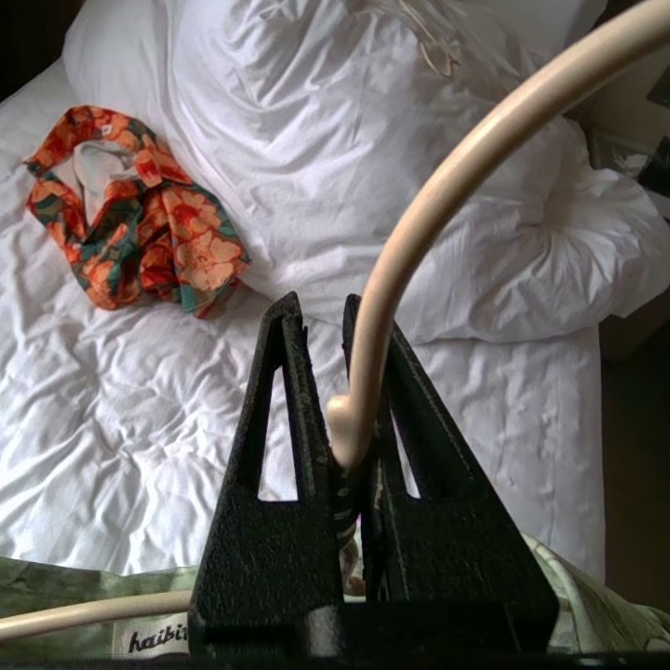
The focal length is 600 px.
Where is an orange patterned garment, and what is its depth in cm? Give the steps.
Location: (155, 247)
Endpoints: (74, 273), (183, 172)
Apparent span = √((183 - 74)² + (273 - 172)²) = 149 px
Physical span ≈ 22.5 cm
Depth = focal length × physical span / apparent span = 600 × 22.5 / 149 = 90.6 cm
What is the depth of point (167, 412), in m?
0.799
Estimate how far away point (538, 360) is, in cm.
95.9
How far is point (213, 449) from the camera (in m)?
0.773
